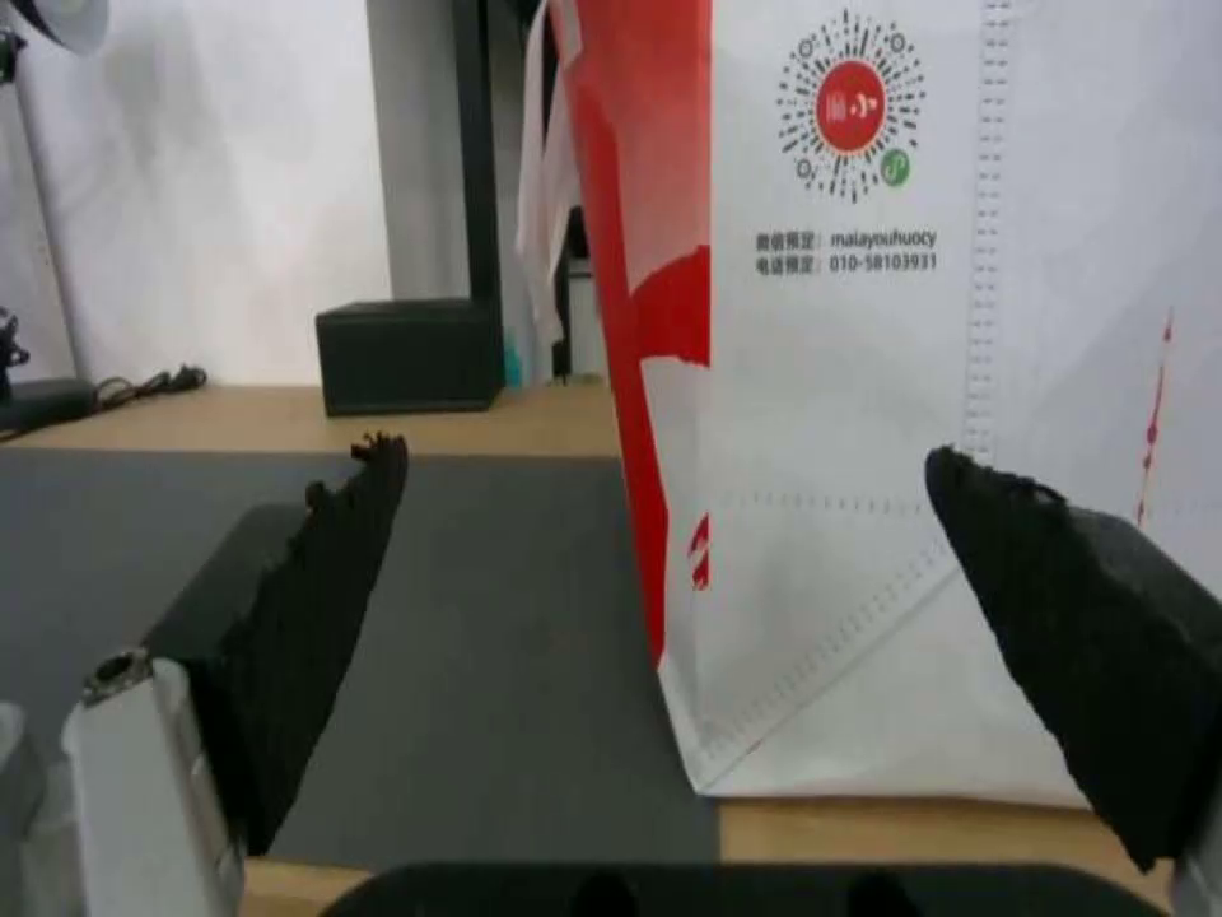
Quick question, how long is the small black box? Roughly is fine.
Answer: The estimated length of the small black box is 21 centimetres.
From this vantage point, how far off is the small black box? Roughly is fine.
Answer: The range from the camera to the small black box is 73 centimetres.
